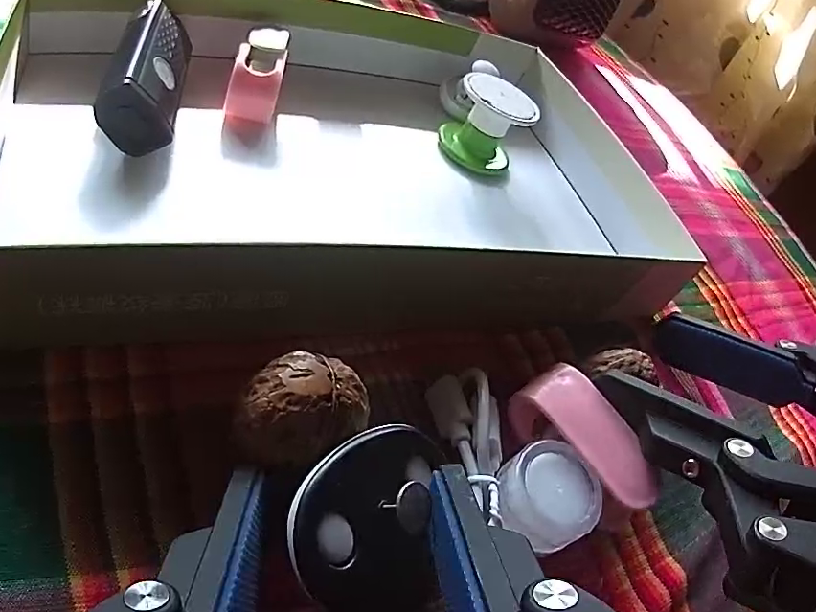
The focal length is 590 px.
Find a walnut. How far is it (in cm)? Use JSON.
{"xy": [302, 406], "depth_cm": 11.5}
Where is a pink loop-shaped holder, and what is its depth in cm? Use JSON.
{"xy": [588, 435], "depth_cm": 14.3}
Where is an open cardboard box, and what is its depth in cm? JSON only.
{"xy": [306, 286], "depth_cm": 14.0}
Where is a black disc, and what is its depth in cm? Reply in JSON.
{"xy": [358, 526], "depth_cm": 11.2}
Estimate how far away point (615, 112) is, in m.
0.35
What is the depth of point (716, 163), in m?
0.38
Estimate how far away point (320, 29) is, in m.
0.23
